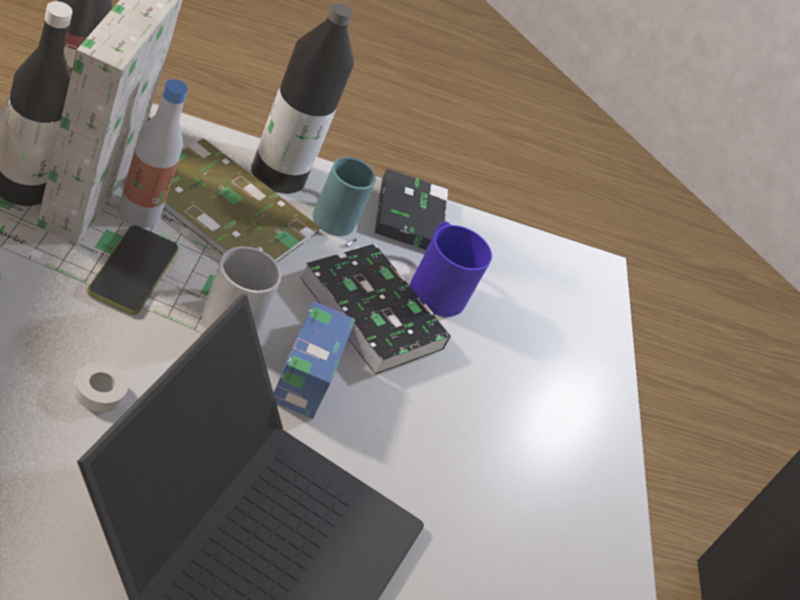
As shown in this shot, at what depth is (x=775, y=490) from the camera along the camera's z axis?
2783 millimetres

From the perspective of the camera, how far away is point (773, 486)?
9.172 feet

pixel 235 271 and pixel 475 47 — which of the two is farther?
pixel 475 47

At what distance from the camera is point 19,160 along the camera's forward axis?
1728 mm

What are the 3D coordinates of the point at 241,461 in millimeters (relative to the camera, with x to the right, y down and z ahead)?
(-191, 195, 1585)

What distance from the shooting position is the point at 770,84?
12.420ft

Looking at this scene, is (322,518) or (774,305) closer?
(322,518)

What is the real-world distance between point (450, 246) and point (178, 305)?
1.398 ft

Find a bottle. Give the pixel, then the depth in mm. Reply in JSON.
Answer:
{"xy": [35, 113], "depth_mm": 1674}

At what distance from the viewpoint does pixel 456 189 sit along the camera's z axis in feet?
12.04

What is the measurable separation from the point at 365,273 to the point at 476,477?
1.134ft

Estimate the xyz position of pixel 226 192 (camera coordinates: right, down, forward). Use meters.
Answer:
(-0.254, -0.158, 1.928)

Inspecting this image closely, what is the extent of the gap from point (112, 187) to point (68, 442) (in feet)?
1.41

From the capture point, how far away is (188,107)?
3.50 meters

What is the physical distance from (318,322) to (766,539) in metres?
1.44

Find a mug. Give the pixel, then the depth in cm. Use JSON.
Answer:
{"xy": [246, 275], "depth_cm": 176.8}

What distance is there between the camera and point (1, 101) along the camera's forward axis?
3.26m

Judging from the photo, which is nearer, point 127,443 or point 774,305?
point 127,443

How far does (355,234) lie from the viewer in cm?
198.8
